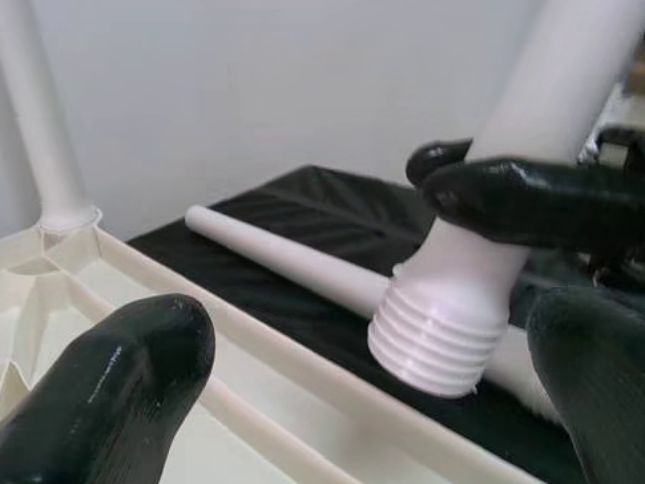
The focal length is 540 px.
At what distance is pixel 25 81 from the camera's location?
43.0 centimetres

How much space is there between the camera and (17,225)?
0.512m

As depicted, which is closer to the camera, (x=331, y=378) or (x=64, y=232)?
(x=331, y=378)

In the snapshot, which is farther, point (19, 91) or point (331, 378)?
point (19, 91)

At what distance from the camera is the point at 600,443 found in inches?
3.09

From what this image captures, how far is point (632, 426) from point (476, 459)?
214 millimetres

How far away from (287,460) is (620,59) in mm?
245

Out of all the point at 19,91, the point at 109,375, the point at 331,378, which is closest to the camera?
the point at 109,375

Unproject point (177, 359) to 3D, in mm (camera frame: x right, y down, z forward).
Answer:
(-23, 19, 84)

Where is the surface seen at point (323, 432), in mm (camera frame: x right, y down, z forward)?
(1, 110, 303)

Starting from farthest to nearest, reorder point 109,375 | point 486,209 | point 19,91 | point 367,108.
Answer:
point 367,108 > point 19,91 > point 486,209 > point 109,375

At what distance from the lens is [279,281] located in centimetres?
48.4

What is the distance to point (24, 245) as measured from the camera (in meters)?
0.456

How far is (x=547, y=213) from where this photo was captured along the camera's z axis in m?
0.178

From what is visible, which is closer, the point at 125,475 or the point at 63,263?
the point at 125,475

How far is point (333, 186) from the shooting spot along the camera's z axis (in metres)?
0.716

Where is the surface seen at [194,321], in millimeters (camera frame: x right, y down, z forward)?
(-22, 14, 92)

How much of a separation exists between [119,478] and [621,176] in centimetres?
18.8

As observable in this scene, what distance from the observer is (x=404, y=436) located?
0.286m

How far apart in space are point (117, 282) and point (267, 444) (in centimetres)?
21.8

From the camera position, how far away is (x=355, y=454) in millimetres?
288

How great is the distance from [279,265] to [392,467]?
222 mm
